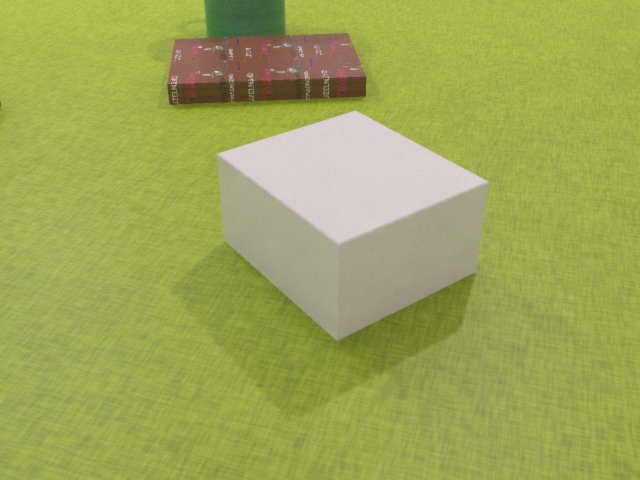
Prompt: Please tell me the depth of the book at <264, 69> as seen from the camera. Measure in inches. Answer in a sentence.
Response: The camera is 28 inches from the book at <264, 69>.

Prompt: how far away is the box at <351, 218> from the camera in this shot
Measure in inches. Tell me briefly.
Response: Roughly 16 inches.

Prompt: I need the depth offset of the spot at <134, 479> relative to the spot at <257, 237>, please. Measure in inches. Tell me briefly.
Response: Something like -5 inches.

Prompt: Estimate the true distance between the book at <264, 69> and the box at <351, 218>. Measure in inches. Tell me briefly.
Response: roughly 14 inches

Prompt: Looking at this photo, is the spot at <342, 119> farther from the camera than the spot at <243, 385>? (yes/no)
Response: yes

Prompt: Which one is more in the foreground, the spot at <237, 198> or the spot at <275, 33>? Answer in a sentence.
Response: The spot at <237, 198> sits closer.

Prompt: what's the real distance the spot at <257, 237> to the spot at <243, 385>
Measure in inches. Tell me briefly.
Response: ~4 inches

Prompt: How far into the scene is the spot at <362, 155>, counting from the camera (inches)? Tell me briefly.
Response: Depth: 18 inches.

